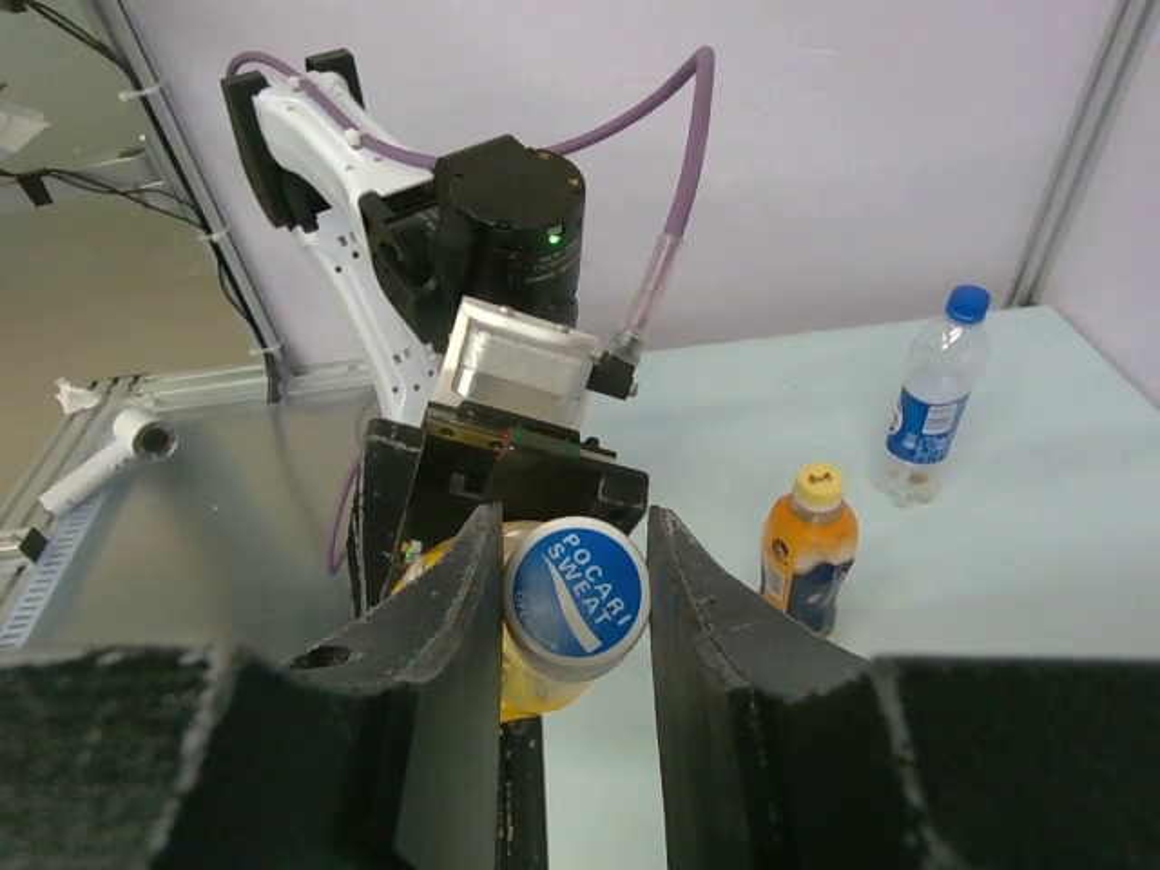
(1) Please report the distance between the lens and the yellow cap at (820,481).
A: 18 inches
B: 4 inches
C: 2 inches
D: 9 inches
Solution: A: 18 inches
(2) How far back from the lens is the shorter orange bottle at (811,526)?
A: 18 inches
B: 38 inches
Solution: A: 18 inches
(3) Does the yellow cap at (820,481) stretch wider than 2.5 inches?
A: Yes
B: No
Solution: B: No
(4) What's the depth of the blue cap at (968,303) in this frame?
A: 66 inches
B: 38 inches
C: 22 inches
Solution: C: 22 inches
